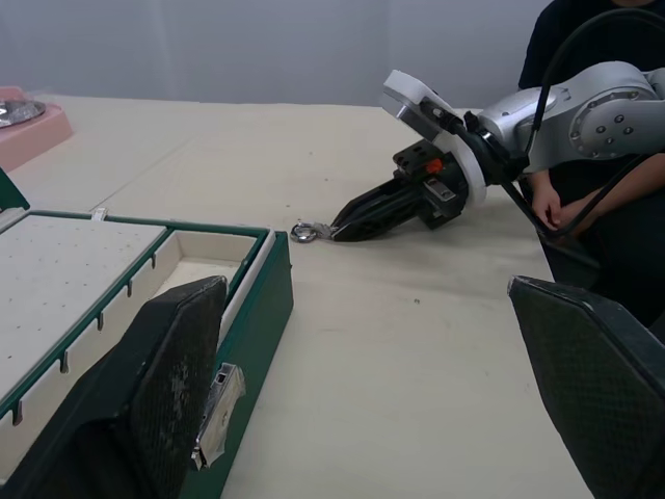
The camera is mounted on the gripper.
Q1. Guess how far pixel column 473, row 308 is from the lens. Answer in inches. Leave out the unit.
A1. 10.5

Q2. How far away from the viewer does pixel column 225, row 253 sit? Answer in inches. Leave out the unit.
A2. 9.8

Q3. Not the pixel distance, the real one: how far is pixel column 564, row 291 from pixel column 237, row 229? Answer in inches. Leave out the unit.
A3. 7.6

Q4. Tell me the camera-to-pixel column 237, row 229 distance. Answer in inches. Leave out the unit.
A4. 9.6

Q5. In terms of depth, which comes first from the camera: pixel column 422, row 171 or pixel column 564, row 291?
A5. pixel column 564, row 291

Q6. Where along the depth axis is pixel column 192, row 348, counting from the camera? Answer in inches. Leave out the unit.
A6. 3.1

